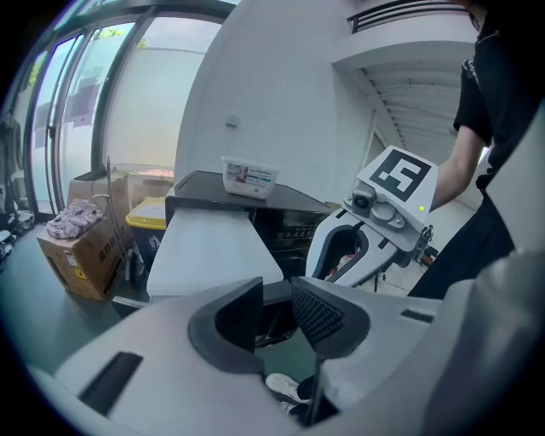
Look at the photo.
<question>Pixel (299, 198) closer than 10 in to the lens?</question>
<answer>no</answer>
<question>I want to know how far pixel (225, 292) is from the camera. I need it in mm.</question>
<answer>77 mm</answer>
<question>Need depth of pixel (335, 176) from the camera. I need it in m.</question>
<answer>1.595 m</answer>
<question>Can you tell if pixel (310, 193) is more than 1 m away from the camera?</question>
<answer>yes</answer>
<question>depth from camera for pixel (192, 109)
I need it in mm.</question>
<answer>667 mm</answer>
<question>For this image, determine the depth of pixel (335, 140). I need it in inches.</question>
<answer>52.7 in</answer>
